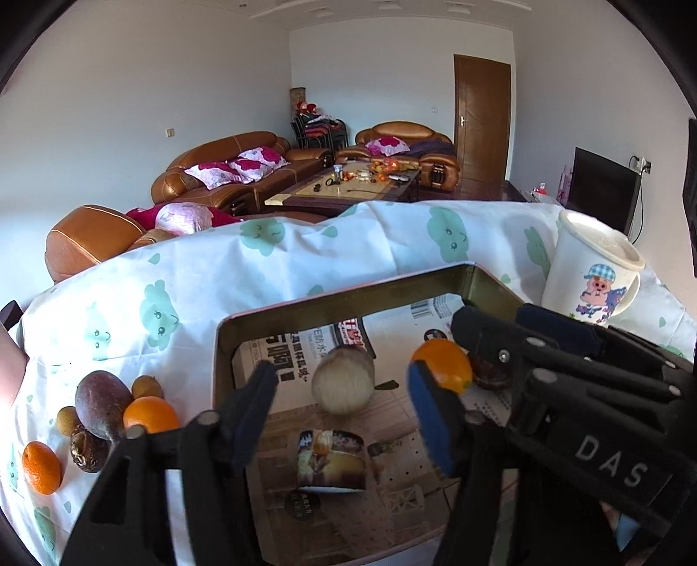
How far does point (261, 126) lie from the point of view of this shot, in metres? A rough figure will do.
3.03 metres.
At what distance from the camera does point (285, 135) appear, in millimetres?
Roughly 3534 millimetres.
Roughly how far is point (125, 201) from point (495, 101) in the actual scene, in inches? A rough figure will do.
About 189 inches, straight-line.
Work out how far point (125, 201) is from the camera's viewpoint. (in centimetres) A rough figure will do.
About 167 centimetres from the camera.
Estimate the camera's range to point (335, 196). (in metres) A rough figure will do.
It's roughly 1.47 metres from the lens.
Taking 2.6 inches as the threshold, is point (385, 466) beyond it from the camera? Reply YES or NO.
YES.
